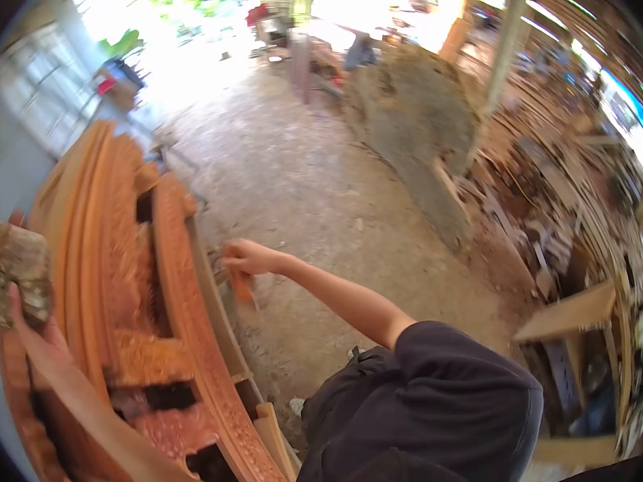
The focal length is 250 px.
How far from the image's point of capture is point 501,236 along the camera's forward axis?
6.058 ft

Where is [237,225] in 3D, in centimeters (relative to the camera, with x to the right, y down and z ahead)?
(-72.0, -13.8, 202.7)

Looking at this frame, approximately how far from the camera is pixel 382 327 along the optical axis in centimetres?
40.9

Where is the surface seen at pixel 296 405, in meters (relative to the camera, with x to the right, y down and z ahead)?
(-0.161, 1.037, 1.306)

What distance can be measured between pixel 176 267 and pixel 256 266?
2.350 feet

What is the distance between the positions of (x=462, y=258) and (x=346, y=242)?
0.95 metres

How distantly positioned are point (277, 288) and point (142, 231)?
3.517 feet

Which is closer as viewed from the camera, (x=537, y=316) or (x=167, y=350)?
(x=167, y=350)

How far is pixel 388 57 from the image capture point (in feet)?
4.39

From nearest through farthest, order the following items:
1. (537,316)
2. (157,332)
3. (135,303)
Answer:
1. (135,303)
2. (157,332)
3. (537,316)

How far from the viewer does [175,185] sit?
1.27 m

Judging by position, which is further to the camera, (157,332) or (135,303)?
(157,332)

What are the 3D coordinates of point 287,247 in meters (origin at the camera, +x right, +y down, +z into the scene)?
(-0.259, 0.053, 1.888)

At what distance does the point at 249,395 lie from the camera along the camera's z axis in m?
1.00

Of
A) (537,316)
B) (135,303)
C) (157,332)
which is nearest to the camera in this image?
(135,303)

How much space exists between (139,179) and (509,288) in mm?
2549

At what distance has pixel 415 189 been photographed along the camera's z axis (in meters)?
1.81

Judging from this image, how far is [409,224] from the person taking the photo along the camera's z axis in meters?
1.92

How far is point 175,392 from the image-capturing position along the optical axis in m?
1.02

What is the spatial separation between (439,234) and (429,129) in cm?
83.2

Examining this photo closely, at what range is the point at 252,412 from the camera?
2.924ft

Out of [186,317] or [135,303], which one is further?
[186,317]

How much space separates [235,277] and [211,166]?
241.7 cm
